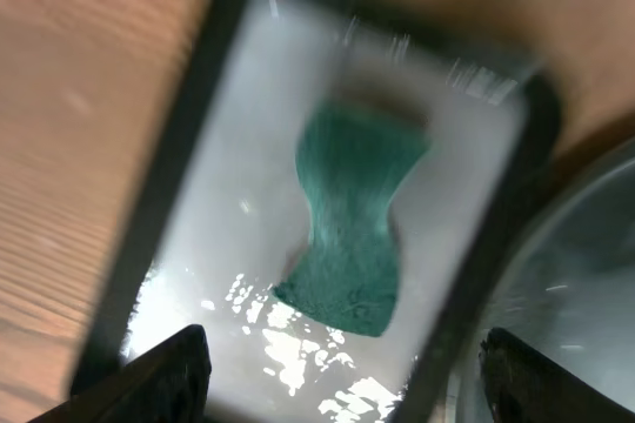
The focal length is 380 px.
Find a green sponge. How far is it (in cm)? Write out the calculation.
Location: (361, 148)
Endpoints: (326, 325), (369, 109)
Size in pixels = sqrt((369 - 326)**2 + (325 - 109)**2) = 220 px
Actual size ~ 11.6 cm
Depth = focal length * actual size / size in pixels = 380 * 11.6 / 220 = 20.0 cm
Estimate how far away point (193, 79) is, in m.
0.227
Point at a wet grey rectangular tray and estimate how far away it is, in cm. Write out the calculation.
Location: (218, 227)
Endpoints: (148, 172), (489, 288)
Size in pixels = sqrt((489 - 148)**2 + (288 - 172)**2) = 360 px
Actual size ~ 21.7 cm
Depth = focal length * actual size / size in pixels = 380 * 21.7 / 360 = 22.9 cm
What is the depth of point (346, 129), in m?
0.195
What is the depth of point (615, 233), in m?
0.224
